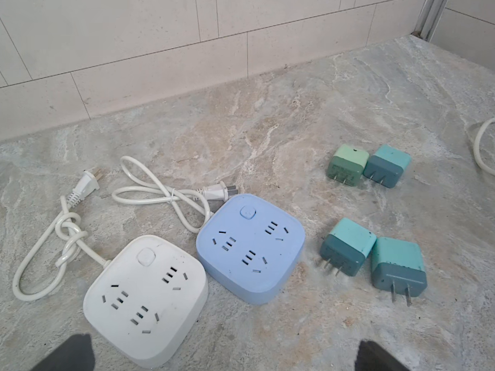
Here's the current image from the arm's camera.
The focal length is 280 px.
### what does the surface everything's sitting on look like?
it has a mottled, marble-like pattern in grey and beige with lighter veins.

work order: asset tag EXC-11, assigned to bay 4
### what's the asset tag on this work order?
EXC-11

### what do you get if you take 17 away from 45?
28

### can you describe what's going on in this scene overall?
a few electrical items are laid out on a stone-look surface next to a pale tiled wall. there are two squarish power strips with white cords, and off to the right are four small green and teal plug-in blocks with metal prongs.

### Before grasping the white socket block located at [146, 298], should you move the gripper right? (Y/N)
N

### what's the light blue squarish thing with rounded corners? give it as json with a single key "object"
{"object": "power strip"}

